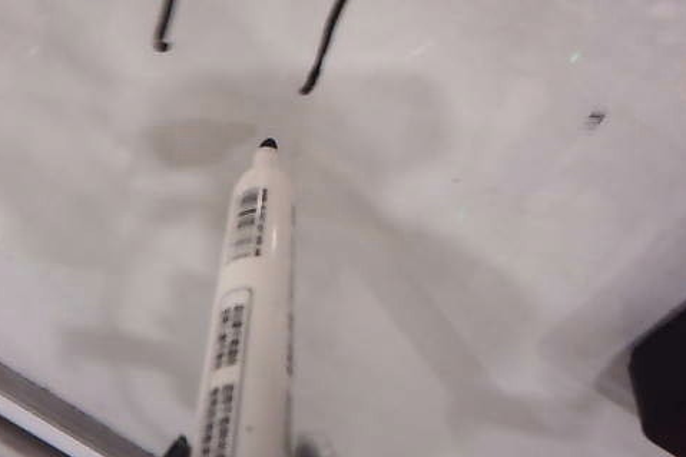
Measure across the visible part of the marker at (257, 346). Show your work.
Real size ~ 1.4 cm
Edge pixels: (209, 342), (290, 349)
Size in the image = sqrt((290 - 209)**2 + (349 - 342)**2) = 81 px
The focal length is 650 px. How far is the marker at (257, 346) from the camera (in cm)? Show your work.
Depth = focal length * real size / size in the image = 650 * 1.4 / 81 = 11.2 cm
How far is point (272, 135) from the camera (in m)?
0.179
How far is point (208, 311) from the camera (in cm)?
22.2
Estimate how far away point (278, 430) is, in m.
0.093
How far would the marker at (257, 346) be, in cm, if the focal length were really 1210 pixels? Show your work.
Depth = focal length * real size / size in the image = 1210 * 1.4 / 81 = 20.9 cm
